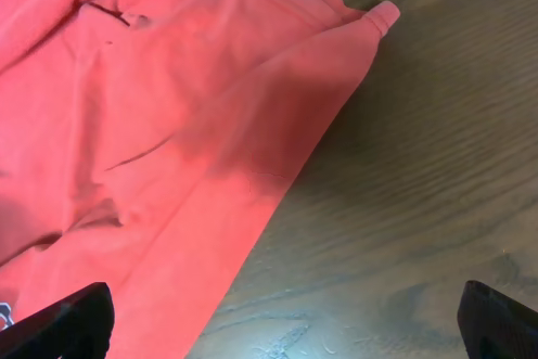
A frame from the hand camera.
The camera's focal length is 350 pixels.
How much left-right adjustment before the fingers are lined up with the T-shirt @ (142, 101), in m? 0.108m left
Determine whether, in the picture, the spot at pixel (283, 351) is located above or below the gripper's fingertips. Below
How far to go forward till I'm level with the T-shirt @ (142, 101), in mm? Approximately 195mm
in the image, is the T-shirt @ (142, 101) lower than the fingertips No
